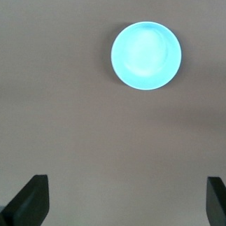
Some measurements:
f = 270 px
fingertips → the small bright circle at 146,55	361mm.
